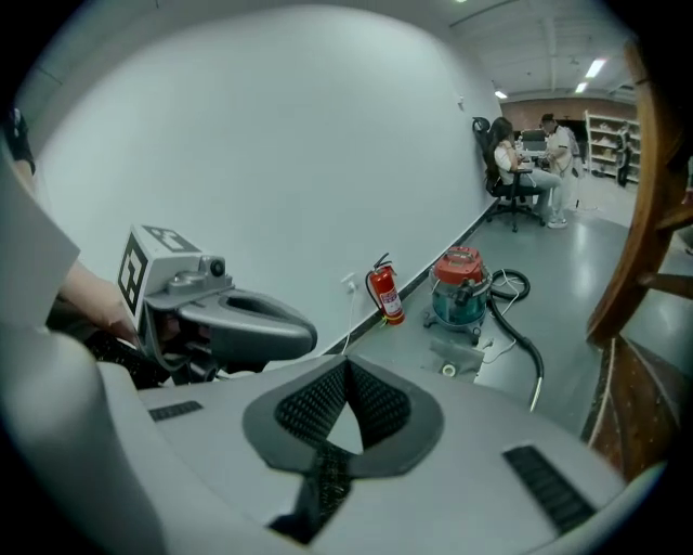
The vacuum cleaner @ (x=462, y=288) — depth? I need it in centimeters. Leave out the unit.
59.1

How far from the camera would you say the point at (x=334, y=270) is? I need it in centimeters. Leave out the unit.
86.4

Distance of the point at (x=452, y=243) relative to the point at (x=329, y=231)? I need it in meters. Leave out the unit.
1.162

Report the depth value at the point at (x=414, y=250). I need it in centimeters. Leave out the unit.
110.3

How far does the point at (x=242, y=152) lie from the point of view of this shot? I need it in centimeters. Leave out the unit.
49.9

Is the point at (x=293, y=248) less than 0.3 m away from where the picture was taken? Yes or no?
no

